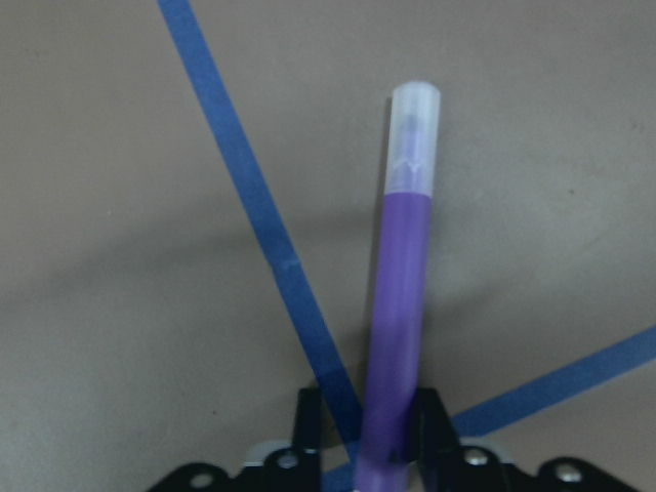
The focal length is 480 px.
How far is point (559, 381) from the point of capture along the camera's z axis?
155mm

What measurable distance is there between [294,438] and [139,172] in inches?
3.92

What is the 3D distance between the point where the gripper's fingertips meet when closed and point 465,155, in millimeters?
95

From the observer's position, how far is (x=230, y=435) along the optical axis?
154mm

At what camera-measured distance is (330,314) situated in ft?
0.515

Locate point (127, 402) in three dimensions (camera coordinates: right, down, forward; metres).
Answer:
(-0.066, 0.050, 0.155)

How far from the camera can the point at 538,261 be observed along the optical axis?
0.520 ft

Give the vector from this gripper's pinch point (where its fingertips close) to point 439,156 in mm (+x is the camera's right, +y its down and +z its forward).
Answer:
(24, -89, 1)

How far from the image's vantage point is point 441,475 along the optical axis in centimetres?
11.6

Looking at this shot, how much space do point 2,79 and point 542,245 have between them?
0.193 metres

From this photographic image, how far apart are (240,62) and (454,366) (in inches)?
4.94

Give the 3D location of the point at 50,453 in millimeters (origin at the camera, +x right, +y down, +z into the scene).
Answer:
(-91, 67, 154)

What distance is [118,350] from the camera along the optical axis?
0.512 ft

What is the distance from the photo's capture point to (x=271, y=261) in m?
0.158

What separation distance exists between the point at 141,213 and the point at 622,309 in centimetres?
16.3

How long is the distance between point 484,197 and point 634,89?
0.214ft

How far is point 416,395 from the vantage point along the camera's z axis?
0.149 metres

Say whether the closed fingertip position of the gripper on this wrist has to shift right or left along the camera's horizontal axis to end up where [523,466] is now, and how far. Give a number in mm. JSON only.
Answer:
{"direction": "right", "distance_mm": 50}

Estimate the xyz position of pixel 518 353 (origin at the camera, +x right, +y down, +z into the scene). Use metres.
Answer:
(0.062, 0.035, 0.156)

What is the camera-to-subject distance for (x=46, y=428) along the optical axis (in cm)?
15.4

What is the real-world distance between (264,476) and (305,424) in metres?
0.026
